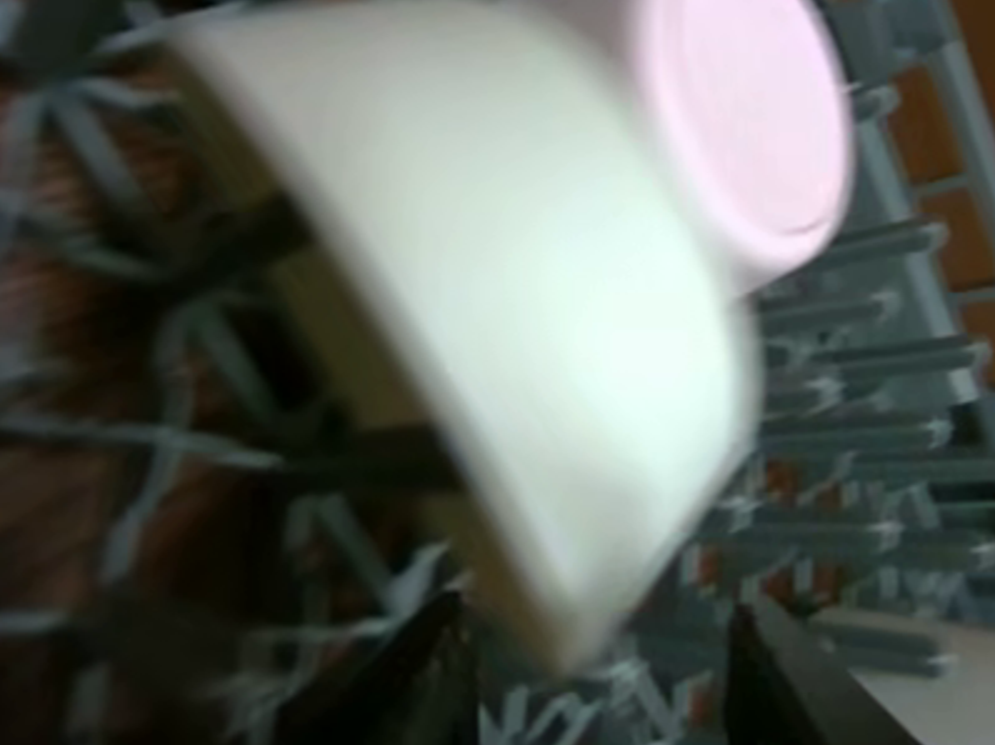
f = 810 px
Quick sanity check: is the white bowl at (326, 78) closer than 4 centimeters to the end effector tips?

no

